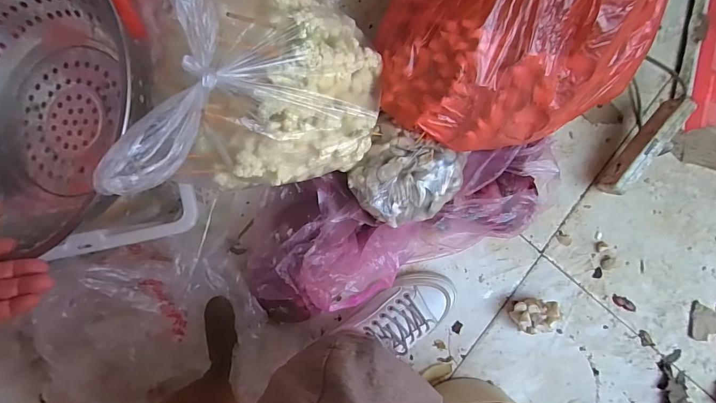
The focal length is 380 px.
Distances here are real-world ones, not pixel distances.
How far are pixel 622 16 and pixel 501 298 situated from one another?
0.431 metres

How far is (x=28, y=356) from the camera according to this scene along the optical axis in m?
0.530

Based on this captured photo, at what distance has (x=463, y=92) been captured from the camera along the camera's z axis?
0.415m

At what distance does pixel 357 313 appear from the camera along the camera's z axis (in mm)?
574

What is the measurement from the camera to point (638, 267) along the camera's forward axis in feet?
2.070

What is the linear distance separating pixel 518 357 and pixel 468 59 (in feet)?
1.564

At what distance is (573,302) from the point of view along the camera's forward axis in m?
0.628

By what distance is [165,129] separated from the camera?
332mm

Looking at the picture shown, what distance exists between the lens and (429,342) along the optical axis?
613 mm

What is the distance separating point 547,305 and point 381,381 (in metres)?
0.390

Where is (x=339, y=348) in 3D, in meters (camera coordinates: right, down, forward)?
(-0.015, 0.122, 0.323)

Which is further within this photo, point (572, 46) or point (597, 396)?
point (597, 396)

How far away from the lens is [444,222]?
0.545 meters

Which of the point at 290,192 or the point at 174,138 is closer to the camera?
the point at 174,138

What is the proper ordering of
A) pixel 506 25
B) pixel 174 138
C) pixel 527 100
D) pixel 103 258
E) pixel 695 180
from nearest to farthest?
pixel 174 138 < pixel 506 25 < pixel 527 100 < pixel 103 258 < pixel 695 180

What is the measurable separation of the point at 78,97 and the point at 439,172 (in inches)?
18.00

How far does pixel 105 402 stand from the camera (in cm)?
53.5

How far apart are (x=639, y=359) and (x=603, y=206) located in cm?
26.4

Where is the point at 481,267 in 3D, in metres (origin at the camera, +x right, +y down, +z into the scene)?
(0.204, 0.109, 0.627)

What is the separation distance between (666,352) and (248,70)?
2.540 feet

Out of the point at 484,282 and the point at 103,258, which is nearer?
the point at 103,258

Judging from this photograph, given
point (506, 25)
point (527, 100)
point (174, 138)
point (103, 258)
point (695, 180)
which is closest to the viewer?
point (174, 138)

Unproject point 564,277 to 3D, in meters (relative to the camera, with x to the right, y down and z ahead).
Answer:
(0.347, 0.127, 0.631)
